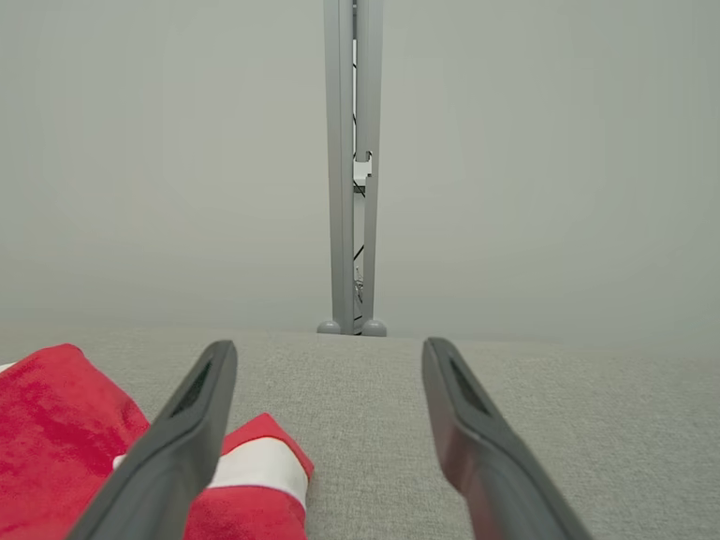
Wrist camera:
How much distance separates the camera from the point at (703, 60)? Give it in m.
Around 0.60 metres.
How far from the camera would you say the point at (165, 179) is? Give it in m.
Around 0.69 metres.
What's the distance from my viewpoint to the point at (293, 51)? Give it in m.
Around 0.62 metres.
